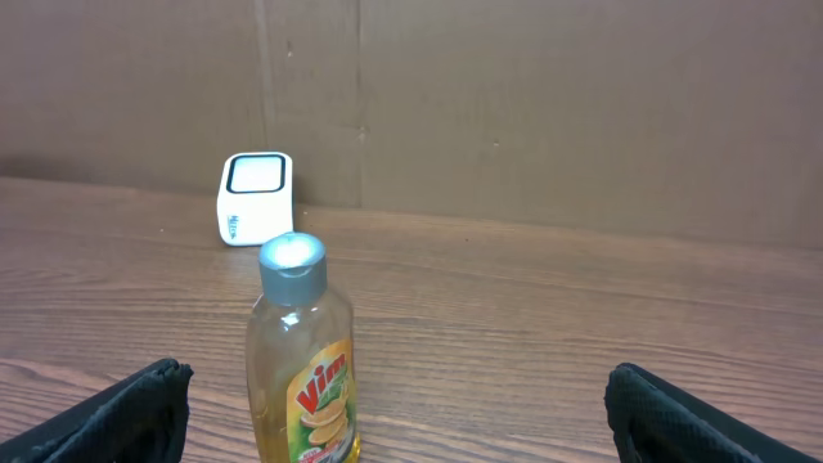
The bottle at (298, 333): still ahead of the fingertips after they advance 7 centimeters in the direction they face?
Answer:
Yes.
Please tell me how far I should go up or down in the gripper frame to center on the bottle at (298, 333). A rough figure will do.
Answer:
0.06 meters down.
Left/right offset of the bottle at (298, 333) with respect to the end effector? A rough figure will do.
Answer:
0.05 meters left.
